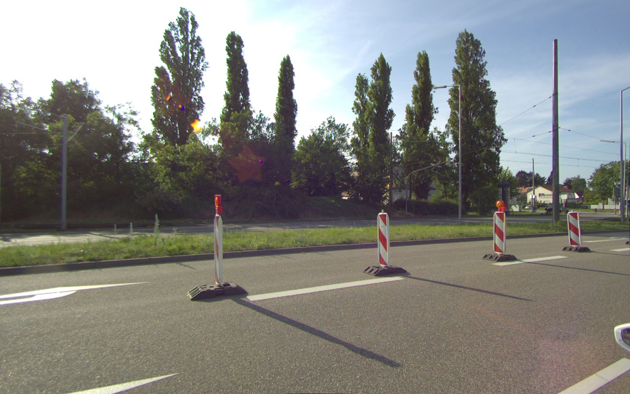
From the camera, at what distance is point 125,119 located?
29.3 metres

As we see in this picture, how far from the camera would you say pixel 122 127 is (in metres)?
28.6

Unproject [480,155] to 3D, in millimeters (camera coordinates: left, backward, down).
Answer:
(-26401, -52247, -6846)

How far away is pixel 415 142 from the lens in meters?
36.3

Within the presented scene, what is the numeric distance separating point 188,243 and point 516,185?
281ft

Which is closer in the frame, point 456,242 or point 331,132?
point 456,242

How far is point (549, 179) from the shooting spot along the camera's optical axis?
1896cm

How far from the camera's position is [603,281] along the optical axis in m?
5.91

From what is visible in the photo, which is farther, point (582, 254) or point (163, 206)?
point (163, 206)

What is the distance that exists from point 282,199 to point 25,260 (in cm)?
2288

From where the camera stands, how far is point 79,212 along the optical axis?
88.0 ft

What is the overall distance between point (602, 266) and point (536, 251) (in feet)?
6.31

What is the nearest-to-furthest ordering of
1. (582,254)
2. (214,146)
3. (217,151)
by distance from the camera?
(582,254), (214,146), (217,151)

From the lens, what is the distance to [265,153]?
31437 millimetres

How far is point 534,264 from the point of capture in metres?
7.33

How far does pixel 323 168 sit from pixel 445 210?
17476 mm

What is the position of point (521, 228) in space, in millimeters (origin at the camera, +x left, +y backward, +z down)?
(-9123, -14418, 1231)

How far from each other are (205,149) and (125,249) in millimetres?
25327

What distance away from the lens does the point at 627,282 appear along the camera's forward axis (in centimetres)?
586

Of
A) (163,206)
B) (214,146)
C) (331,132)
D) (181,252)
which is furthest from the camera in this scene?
(331,132)

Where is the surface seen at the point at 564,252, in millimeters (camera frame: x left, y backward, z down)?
(-6943, -9079, 1450)

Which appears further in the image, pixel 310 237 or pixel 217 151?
pixel 217 151

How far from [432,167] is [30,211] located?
3895 cm
